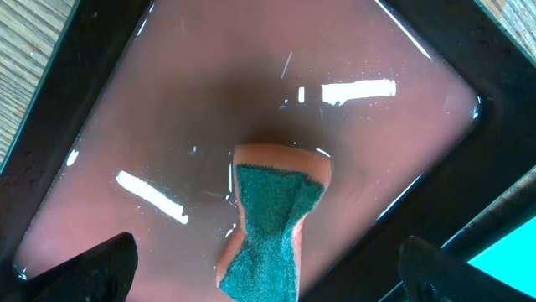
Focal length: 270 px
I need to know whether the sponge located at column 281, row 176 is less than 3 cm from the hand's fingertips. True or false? False
